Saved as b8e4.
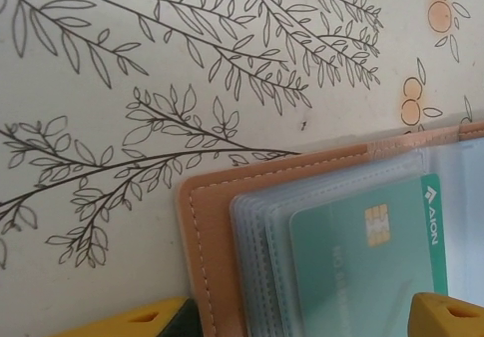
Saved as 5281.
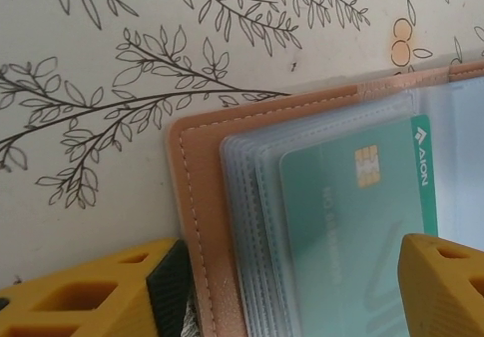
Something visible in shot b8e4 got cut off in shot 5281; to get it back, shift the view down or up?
Up
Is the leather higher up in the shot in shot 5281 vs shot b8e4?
Yes
